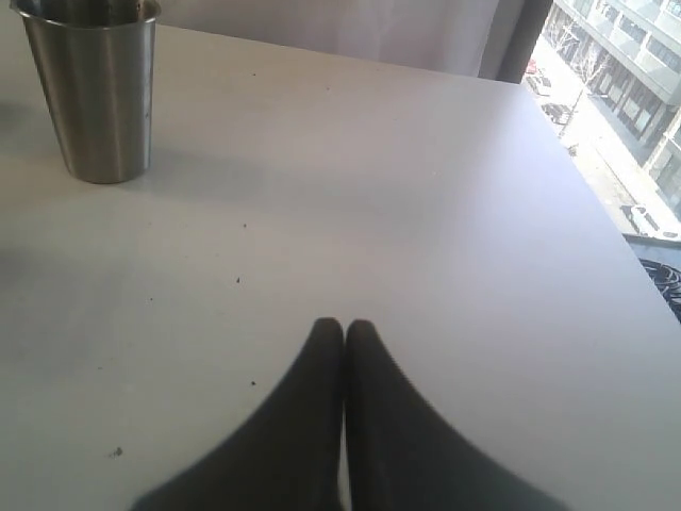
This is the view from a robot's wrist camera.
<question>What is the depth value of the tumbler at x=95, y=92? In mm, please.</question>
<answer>335 mm</answer>
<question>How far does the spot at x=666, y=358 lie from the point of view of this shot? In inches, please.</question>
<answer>13.6 in</answer>
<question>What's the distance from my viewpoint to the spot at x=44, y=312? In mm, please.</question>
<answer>299 mm</answer>
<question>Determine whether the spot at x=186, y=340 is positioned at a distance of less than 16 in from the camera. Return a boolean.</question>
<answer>True</answer>
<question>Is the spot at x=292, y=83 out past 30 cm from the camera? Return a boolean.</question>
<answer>True</answer>
